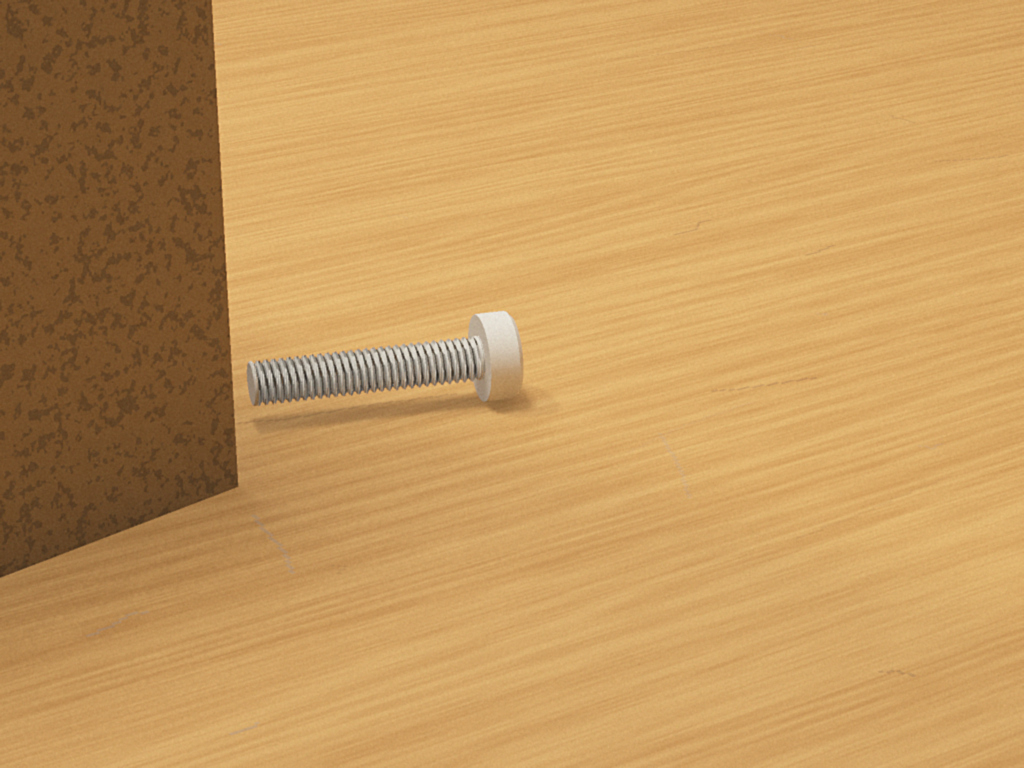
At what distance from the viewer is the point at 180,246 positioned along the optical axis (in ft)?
1.368

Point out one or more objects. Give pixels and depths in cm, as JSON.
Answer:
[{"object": "bolt", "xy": [401, 366], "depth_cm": 46.4}]

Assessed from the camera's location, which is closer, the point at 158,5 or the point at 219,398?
the point at 158,5

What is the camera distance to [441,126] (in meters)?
0.635

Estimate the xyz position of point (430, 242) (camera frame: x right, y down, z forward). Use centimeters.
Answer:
(-1.7, -2.9, 55.5)

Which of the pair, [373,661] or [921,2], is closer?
[373,661]

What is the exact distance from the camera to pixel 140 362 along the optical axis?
1.368 ft

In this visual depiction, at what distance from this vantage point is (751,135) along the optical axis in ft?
2.049

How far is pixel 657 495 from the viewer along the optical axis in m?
0.433

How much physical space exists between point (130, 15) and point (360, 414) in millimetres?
95

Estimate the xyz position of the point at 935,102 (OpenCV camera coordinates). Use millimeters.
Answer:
(101, -67, 649)

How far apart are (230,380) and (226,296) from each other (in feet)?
0.046

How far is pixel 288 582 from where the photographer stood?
1.327ft

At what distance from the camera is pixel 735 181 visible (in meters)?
0.591

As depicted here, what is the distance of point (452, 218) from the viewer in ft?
1.868

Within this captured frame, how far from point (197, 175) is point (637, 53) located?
0.974 ft

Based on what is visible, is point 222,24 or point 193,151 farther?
point 222,24

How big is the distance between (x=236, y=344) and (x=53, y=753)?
0.154 meters
